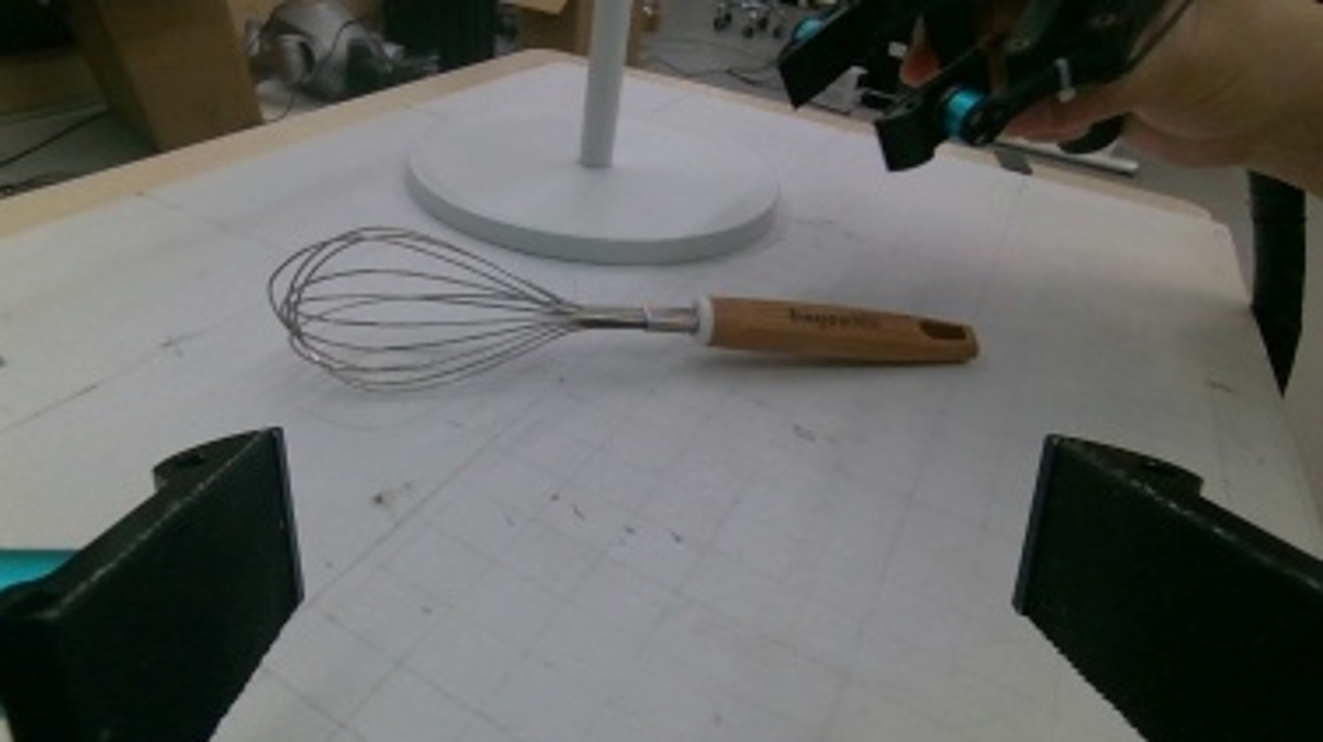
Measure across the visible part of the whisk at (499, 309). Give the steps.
Physical size ≈ 23.7 cm
Opposite edges: (274, 309), (866, 309)
Size in the image = 866 − 274 = 592 px
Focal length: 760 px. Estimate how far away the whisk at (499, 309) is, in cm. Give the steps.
Depth = focal length × physical size ÷ size in the image = 760 × 23.7 ÷ 592 = 30.4 cm
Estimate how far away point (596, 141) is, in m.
0.42
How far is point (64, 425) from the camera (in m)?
0.24
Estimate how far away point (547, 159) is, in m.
0.44
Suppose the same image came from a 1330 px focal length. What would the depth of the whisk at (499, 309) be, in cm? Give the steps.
Depth = focal length × physical size ÷ size in the image = 1330 × 23.7 ÷ 592 = 53.2 cm
